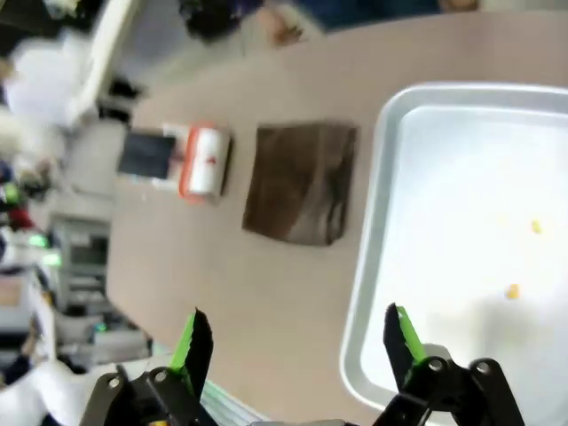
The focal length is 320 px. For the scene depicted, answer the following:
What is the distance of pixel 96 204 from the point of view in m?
2.892

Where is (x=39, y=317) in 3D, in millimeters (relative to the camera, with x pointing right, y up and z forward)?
(-1934, -767, 1957)

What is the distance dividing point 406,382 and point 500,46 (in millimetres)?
376

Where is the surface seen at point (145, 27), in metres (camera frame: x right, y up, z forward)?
(-1.520, 2.103, 2.876)

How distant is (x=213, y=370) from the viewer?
1.682 feet

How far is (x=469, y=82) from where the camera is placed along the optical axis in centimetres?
29.9

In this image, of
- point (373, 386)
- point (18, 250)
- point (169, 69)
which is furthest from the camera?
point (169, 69)

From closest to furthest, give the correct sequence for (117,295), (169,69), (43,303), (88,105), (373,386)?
1. (373,386)
2. (117,295)
3. (88,105)
4. (43,303)
5. (169,69)

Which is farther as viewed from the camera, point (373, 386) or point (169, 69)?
point (169, 69)

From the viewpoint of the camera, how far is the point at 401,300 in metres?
0.329

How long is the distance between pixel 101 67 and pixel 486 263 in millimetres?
1648

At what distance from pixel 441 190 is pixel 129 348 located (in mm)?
2389

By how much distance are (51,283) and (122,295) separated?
5.073ft

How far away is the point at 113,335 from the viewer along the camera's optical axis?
204.7 centimetres

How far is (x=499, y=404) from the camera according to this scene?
6.7cm

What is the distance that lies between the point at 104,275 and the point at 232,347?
6.156 ft

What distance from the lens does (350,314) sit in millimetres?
338

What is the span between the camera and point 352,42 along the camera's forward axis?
403 mm

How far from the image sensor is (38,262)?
1646 millimetres

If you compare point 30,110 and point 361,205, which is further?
point 30,110

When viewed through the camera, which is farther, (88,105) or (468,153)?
(88,105)

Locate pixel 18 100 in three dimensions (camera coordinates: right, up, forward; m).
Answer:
(-1.701, 0.765, 1.459)

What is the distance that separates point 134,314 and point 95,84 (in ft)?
3.857
